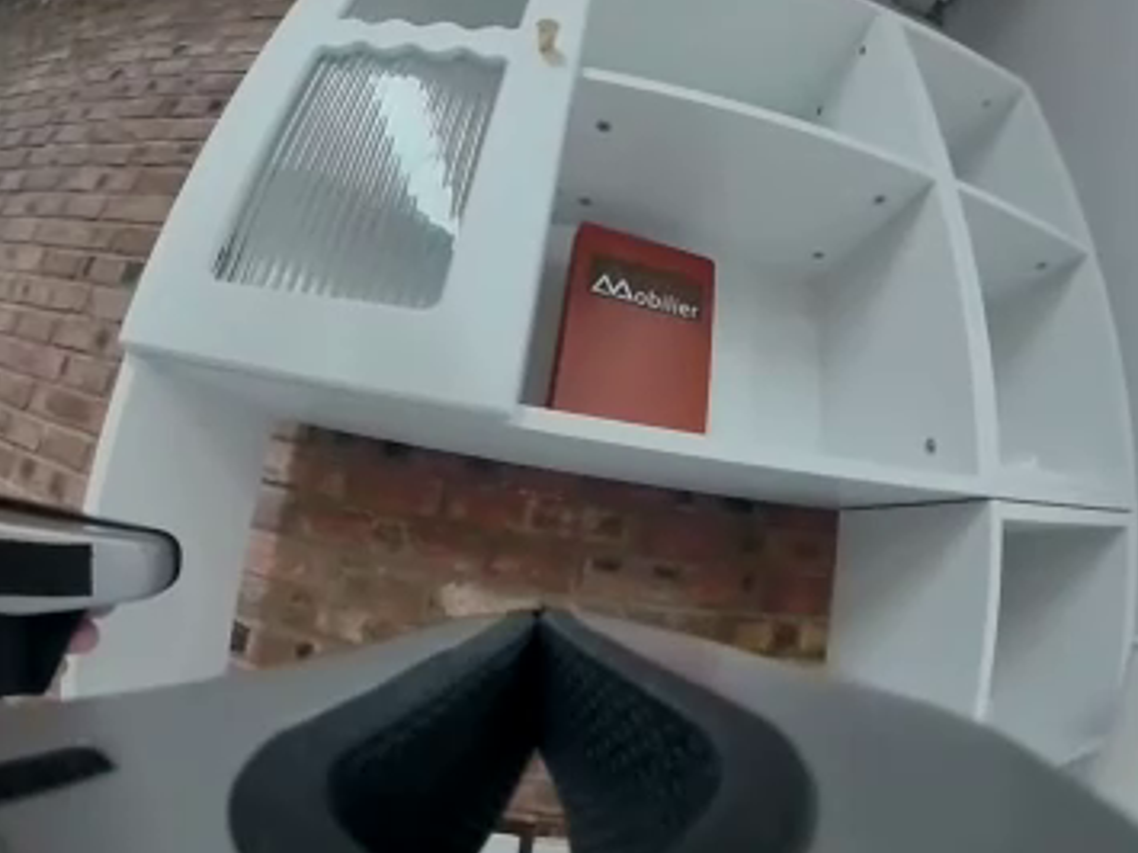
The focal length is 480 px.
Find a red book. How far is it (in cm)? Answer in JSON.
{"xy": [633, 331], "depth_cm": 51.5}
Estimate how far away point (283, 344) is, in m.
0.30
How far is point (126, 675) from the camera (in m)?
0.29
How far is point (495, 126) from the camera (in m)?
0.35
